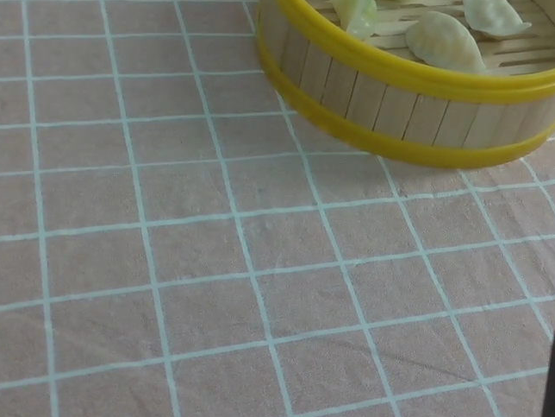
Query: What's the depth of the spot at pixel <20, 273> in this frame? Tell me briefly.
Result: It's roughly 37.8 cm from the lens.
Query: What's the depth of the spot at pixel <249, 167> in this frame? Tell me briefly.
Result: It's roughly 45.1 cm from the lens.
Query: What's the depth of the spot at pixel <266, 242> in this frame? Tell me briefly.
Result: It's roughly 41.6 cm from the lens.
Query: What's the depth of the spot at pixel <109, 107> in this frame? Tell me briefly.
Result: It's roughly 46.5 cm from the lens.
Query: What's the depth of the spot at pixel <63, 106> in this frame? Tell me briefly.
Result: It's roughly 45.9 cm from the lens.
Query: What's the depth of the spot at pixel <326, 324> in this frame? Tell me briefly.
Result: It's roughly 38.7 cm from the lens.
